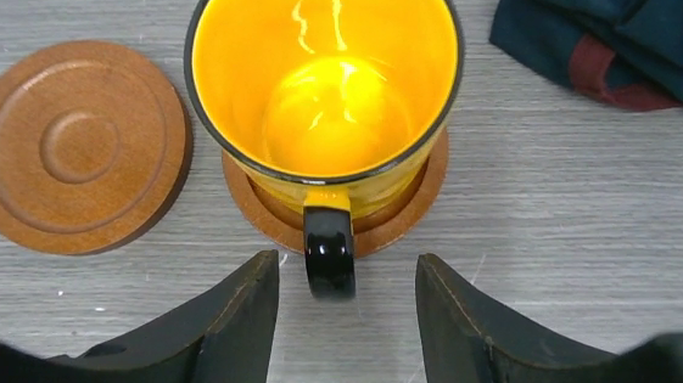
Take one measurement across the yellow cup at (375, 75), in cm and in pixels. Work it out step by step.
Physical span ~ 8.1 cm
Endpoints: (238, 163), (458, 22)
Apparent span = sqrt((458 - 238)**2 + (163 - 22)**2) = 261 px
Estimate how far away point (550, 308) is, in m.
0.223
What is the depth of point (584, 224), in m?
0.231
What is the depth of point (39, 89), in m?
0.240
